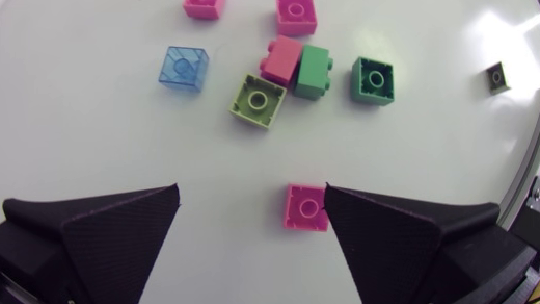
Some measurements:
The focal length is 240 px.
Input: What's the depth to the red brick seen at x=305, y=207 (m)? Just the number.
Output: 0.166
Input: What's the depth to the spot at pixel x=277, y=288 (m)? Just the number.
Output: 0.178
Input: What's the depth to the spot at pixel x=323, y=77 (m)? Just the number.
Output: 0.155
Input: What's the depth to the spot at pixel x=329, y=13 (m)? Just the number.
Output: 0.188
